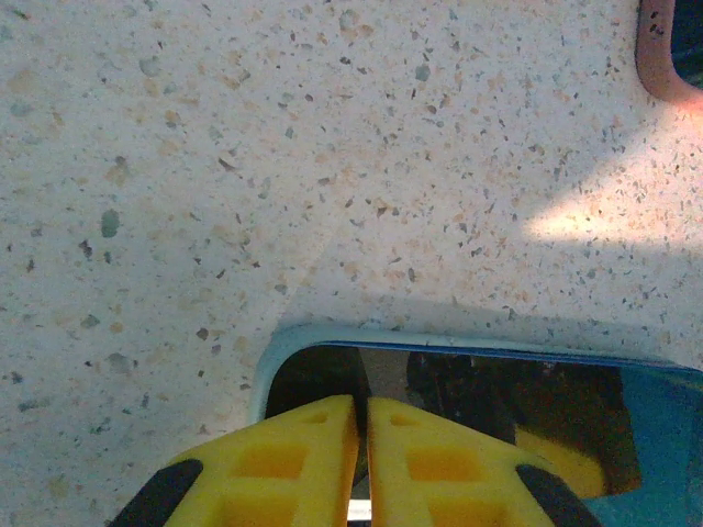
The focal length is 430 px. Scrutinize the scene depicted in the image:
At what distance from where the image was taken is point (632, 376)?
0.14m

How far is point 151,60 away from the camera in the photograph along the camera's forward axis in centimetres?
8.8

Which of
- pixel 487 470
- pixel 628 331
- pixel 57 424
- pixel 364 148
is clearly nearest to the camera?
pixel 487 470

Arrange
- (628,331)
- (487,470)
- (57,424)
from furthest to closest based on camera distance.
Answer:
(628,331)
(57,424)
(487,470)

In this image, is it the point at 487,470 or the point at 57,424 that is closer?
the point at 487,470

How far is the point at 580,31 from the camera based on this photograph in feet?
0.45

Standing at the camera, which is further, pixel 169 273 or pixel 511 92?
pixel 511 92

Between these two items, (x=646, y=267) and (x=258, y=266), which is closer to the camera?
(x=258, y=266)

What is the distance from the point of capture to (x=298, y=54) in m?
0.10

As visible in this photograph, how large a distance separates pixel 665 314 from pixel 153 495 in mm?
174

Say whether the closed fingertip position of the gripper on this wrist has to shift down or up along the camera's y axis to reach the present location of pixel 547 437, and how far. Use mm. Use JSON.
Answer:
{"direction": "down", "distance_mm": 18}

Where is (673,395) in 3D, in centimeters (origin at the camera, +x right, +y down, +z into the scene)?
(10.6, 4.4, 13.9)

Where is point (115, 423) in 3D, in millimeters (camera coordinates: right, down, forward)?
(-48, 33, 86)

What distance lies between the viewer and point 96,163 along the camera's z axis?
0.278 feet

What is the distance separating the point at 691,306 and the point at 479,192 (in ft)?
0.36

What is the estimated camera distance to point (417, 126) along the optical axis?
0.11 metres

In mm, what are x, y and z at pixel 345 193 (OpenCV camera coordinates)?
(-1, -17, 106)

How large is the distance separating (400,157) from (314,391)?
62 millimetres

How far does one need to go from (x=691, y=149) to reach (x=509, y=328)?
11.0cm

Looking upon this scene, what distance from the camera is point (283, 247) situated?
100mm

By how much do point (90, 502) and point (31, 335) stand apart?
35 mm

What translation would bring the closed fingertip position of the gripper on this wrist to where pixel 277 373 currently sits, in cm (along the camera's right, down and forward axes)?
(-1.8, -0.9, 0.3)

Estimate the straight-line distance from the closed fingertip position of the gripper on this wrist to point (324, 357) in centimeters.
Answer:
1.6

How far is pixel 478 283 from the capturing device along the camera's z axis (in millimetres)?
122

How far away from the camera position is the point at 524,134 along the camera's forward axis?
12.8cm

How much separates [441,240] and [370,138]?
0.03 metres

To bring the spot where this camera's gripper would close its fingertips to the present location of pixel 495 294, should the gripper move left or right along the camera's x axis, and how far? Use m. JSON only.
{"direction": "right", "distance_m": 0.041}
